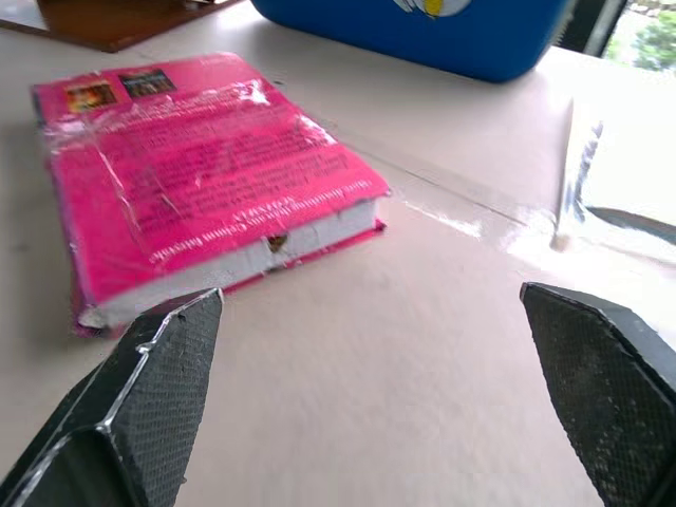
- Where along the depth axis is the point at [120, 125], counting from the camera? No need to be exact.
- 22 cm.
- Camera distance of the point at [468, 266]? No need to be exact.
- 20 cm.
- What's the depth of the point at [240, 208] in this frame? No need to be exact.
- 17 cm.
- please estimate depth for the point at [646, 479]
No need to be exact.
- 6 cm.
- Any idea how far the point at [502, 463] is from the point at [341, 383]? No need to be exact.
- 6 cm.
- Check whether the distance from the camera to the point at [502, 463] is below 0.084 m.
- No.
